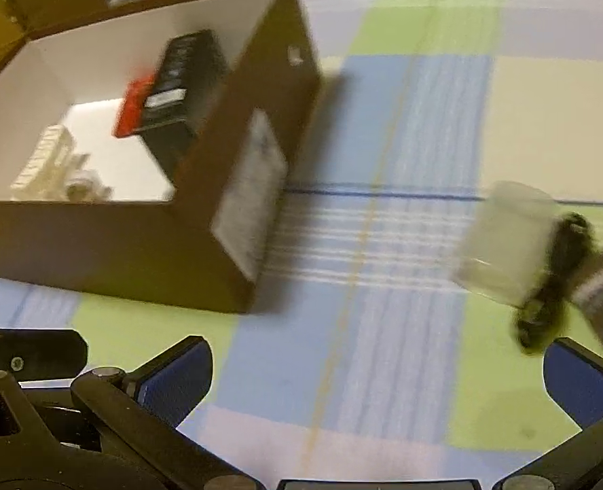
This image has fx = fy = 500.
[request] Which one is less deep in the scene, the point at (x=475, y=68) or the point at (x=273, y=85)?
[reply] the point at (x=273, y=85)
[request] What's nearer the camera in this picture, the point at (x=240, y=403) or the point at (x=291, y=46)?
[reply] the point at (x=240, y=403)
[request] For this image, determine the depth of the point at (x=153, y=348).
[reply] 345 millimetres
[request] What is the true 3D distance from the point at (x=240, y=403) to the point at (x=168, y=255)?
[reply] 100 millimetres
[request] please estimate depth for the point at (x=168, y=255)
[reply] 295 millimetres
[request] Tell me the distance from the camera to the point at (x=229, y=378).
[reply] 316 millimetres
